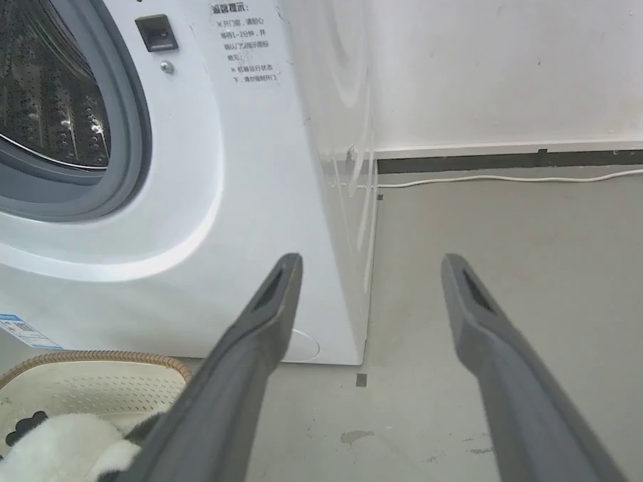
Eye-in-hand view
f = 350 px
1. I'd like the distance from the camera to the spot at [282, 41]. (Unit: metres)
0.215 m from the camera.
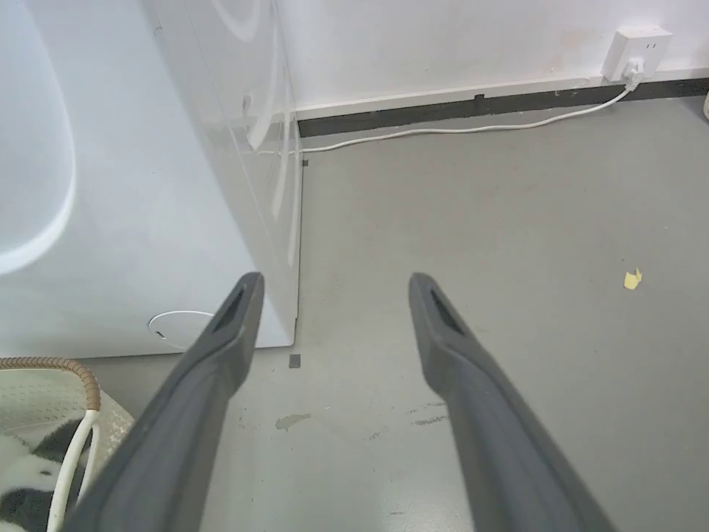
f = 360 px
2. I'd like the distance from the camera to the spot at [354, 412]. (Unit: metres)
0.464 m from the camera.
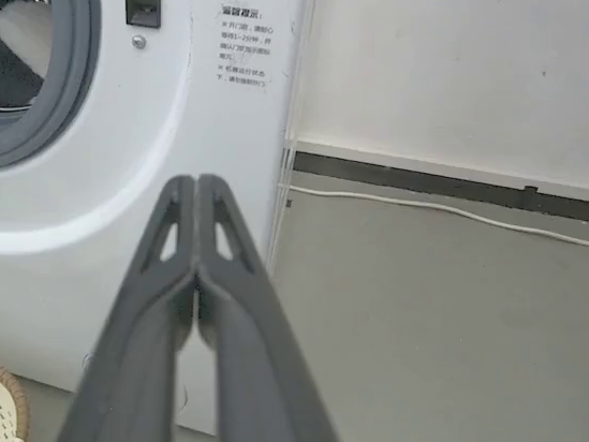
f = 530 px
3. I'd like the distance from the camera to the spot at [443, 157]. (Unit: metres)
0.931 m from the camera.
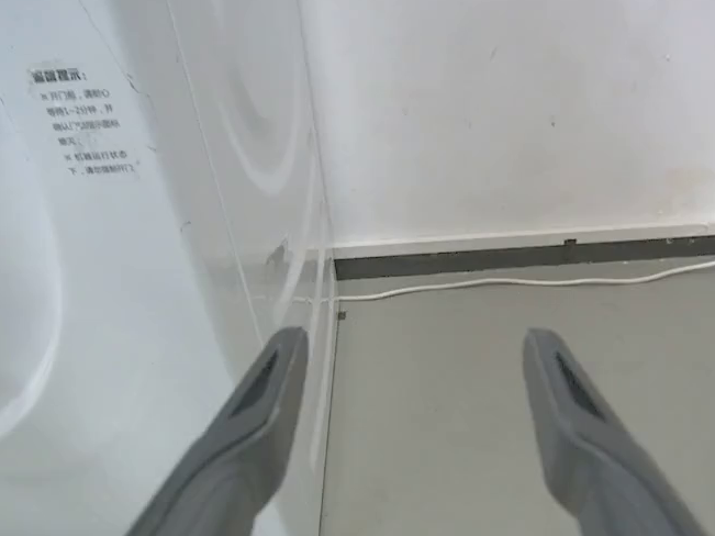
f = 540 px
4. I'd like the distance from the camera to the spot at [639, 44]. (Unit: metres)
0.701 m from the camera.
